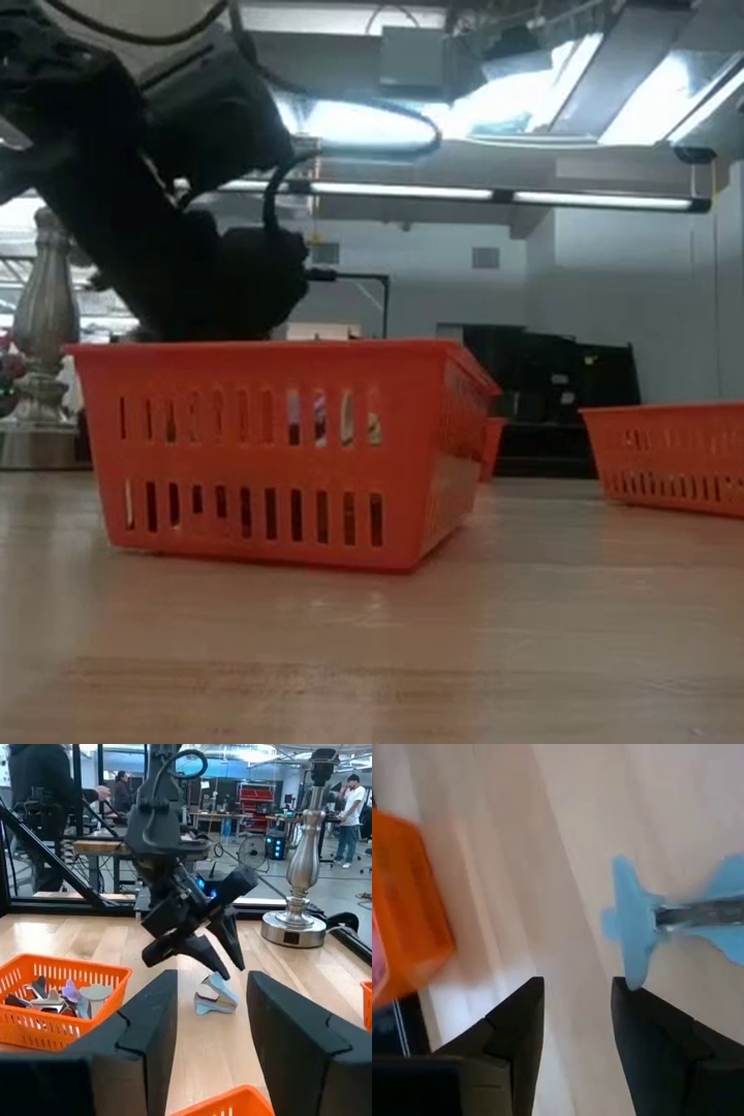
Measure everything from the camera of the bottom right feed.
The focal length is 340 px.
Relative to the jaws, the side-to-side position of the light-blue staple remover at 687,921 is 39 mm right.
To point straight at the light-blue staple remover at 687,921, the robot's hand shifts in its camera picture up.
